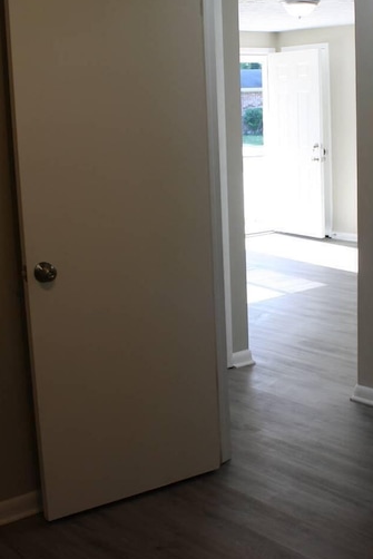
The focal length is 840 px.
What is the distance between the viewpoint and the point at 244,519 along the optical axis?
3.17m

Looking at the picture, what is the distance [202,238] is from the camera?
11.2 feet

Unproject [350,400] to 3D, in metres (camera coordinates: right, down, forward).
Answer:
(0.84, 0.62, 4.29)

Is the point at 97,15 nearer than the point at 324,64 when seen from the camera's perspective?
Yes

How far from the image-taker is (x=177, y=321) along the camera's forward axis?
3407mm

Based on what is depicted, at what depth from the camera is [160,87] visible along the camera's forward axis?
3222 mm

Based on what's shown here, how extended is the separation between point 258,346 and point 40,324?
2400 mm

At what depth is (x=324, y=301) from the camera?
6307 mm

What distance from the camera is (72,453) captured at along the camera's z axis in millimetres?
3250

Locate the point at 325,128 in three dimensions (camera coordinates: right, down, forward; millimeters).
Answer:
(1491, -1619, 8828)

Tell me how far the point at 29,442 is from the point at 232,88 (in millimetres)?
2409

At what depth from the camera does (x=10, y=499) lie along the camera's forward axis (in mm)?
3330

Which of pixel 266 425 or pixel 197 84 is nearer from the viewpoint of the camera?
pixel 197 84

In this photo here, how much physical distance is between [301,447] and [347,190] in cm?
547

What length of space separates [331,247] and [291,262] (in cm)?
83

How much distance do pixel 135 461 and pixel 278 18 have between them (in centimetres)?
566

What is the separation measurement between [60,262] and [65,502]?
92 centimetres

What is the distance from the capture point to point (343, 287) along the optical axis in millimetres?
6717

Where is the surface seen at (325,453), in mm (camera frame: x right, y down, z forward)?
(614, 767, 3686)

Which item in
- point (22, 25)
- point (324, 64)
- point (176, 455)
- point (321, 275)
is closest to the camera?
point (22, 25)

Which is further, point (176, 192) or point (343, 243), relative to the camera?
point (343, 243)

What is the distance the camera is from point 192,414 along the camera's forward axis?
3492mm

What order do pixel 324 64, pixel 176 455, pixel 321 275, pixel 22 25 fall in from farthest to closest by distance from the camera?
pixel 324 64 > pixel 321 275 > pixel 176 455 > pixel 22 25
